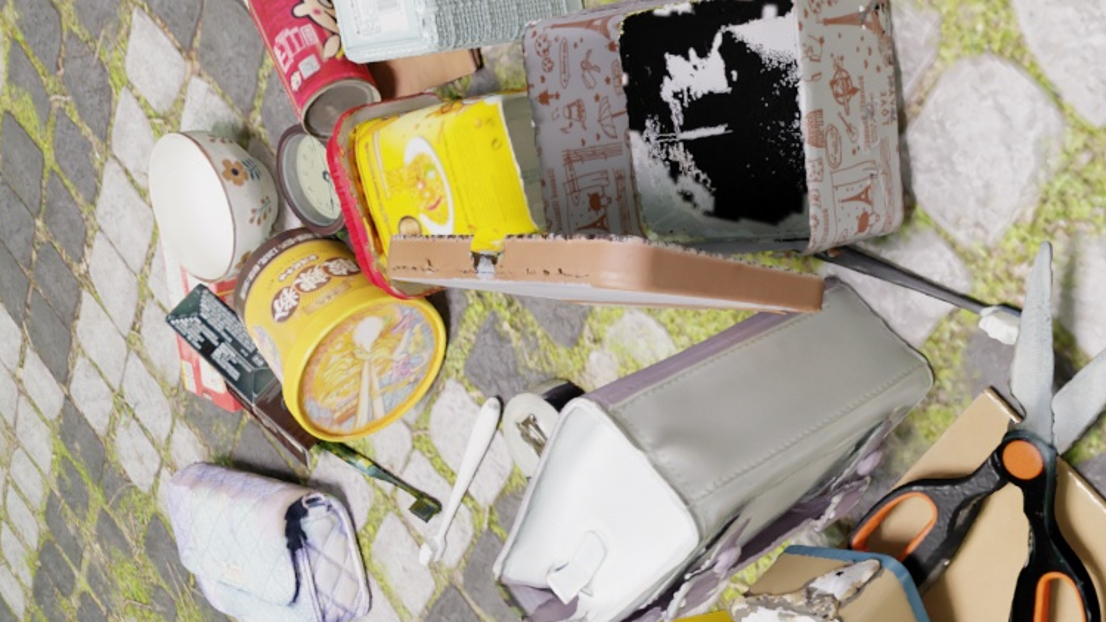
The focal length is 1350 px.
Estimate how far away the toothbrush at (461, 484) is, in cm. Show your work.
Edges: (498, 398), (426, 566)
Actual size across the line of sight ≈ 13.1 cm
Size in the image = √((498 − 426)² + (566 − 398)²) = 183 px
Depth = focal length × actual size ÷ size in the image = 1350 × 13.1 ÷ 183 = 96.6 cm
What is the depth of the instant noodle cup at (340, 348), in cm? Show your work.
Edges: (243, 266), (428, 391)
Actual size across the line of sight ≈ 15.4 cm
Size in the image = √((428 − 243)² + (391 − 266)²) = 223 px
Depth = focal length × actual size ÷ size in the image = 1350 × 15.4 ÷ 223 = 93.2 cm
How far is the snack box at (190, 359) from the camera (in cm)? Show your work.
Edges: (163, 243), (240, 411)
Actual size across the line of sight ≈ 15.4 cm
Size in the image = √((240 − 163)² + (411 − 243)²) = 185 px
Depth = focal length × actual size ÷ size in the image = 1350 × 15.4 ÷ 185 = 112.4 cm
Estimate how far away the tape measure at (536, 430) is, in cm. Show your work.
Edges: (570, 381), (518, 469)
Actual size across the line of sight ≈ 6.6 cm
Size in the image = √((570 − 518)² + (469 − 381)²) = 102 px
Depth = focal length × actual size ÷ size in the image = 1350 × 6.6 ÷ 102 = 87.4 cm
